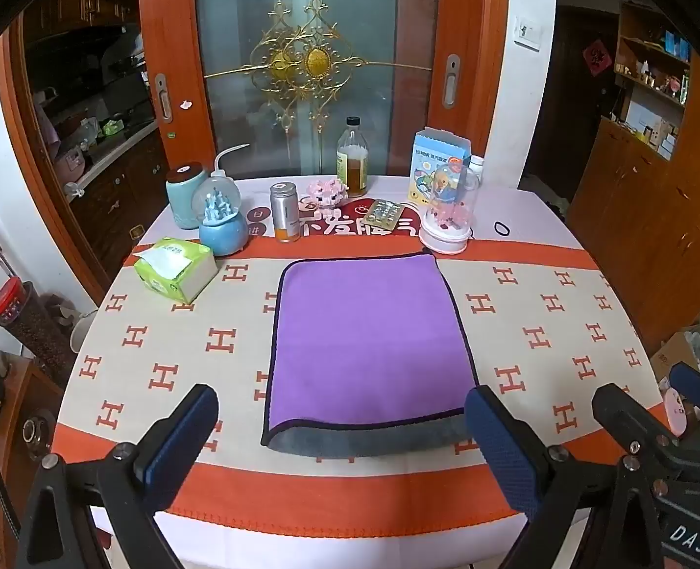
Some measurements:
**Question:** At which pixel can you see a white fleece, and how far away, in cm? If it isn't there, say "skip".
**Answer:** skip

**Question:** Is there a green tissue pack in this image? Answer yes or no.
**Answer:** Yes

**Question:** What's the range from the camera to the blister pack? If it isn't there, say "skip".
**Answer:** Around 66.9 cm

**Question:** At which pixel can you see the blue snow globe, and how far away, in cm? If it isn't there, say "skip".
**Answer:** column 223, row 220, 52.1 cm

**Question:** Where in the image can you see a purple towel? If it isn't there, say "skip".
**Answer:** column 369, row 338

